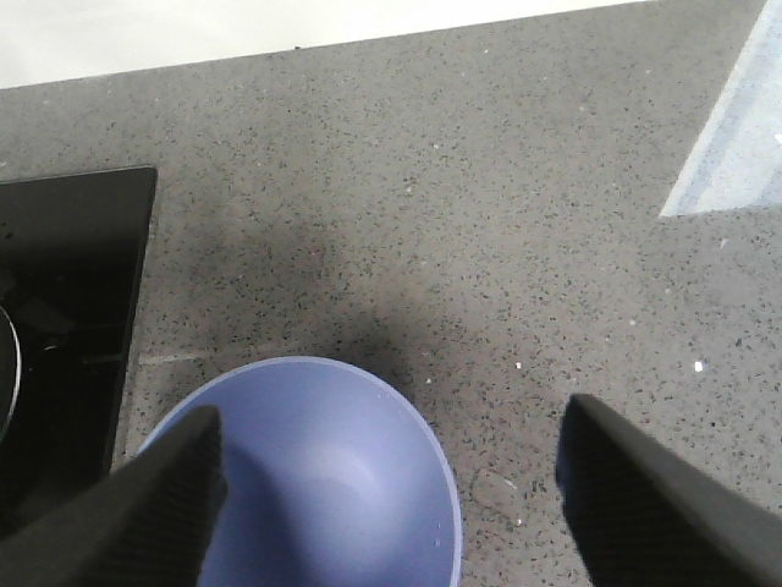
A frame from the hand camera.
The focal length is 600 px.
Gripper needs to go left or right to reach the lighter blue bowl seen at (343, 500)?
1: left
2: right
1
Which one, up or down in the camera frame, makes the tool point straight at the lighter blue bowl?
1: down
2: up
1
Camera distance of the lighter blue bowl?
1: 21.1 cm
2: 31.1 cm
2
